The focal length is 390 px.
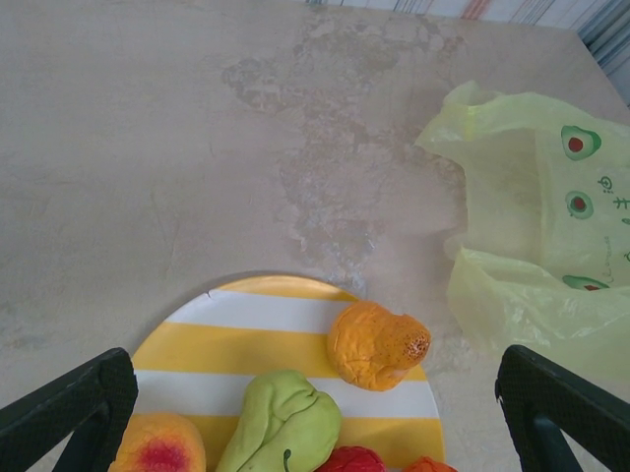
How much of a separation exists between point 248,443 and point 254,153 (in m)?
0.263

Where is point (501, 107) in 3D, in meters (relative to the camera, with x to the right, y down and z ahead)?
(0.195, -0.129, 0.389)

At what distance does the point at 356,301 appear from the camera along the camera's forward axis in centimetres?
33.7

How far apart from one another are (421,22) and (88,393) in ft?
2.099

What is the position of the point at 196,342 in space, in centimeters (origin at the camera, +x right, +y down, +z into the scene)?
(-8.7, 8.3, 29.1)

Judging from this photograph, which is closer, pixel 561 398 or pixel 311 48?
pixel 561 398

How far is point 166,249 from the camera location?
32.3 centimetres

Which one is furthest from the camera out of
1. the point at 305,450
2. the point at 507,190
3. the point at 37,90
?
the point at 507,190

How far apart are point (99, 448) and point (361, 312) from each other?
0.223 metres

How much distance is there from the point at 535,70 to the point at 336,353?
1.880 feet

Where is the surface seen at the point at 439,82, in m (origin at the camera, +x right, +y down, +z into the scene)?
(0.175, -0.207, 0.520)

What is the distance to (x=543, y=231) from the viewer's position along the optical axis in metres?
0.427

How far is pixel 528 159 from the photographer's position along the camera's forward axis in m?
0.490

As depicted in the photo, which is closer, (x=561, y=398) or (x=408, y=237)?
(x=561, y=398)

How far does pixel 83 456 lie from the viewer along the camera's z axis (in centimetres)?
8.1

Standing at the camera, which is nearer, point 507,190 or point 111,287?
point 111,287

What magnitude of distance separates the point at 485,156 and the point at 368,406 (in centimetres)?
33.2

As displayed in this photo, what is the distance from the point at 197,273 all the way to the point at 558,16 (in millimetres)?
737

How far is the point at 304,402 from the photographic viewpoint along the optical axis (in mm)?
235

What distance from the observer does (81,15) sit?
0.405 metres

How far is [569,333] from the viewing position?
290mm

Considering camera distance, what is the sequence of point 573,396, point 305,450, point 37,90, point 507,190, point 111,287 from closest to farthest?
1. point 573,396
2. point 305,450
3. point 111,287
4. point 37,90
5. point 507,190

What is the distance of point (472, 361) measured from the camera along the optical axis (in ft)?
1.159
